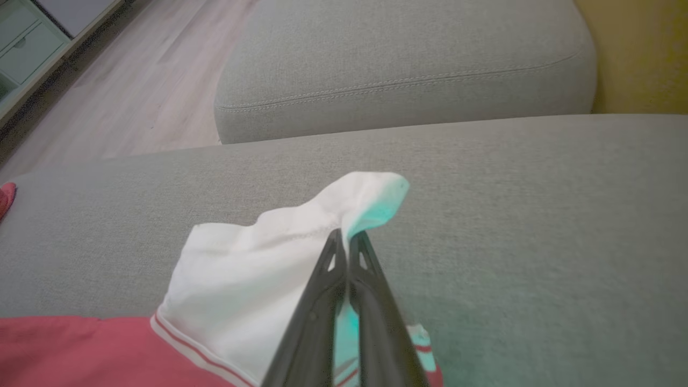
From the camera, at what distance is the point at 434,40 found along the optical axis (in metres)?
0.32

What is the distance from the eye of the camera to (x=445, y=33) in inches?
12.62

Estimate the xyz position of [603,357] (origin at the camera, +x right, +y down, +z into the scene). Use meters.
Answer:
(0.127, 0.070, 0.123)

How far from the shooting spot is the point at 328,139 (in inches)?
10.26

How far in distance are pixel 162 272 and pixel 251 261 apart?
13.3 centimetres

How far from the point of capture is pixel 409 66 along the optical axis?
0.32m

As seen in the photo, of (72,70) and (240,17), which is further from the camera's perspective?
(72,70)

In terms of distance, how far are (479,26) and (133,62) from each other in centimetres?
196.8

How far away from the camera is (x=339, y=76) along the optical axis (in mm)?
347

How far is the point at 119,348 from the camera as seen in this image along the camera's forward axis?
0.17m

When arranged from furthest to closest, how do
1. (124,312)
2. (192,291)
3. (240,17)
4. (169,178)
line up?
(240,17) → (169,178) → (124,312) → (192,291)

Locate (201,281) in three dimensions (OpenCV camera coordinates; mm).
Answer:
(-71, 33, 131)

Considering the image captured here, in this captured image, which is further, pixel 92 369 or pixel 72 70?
pixel 72 70

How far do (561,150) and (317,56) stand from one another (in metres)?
0.32

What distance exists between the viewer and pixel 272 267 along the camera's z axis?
11.7cm

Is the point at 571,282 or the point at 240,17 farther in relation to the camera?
the point at 240,17

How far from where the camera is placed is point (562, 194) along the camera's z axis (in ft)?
0.56

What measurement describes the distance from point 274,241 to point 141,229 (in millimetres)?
195

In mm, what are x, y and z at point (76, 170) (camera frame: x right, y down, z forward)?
(-370, -62, 352)

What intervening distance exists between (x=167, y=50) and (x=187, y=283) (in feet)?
6.11

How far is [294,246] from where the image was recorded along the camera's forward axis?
116 millimetres

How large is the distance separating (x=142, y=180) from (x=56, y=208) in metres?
0.13

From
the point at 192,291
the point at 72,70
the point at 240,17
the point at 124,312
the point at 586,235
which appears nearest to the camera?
the point at 192,291
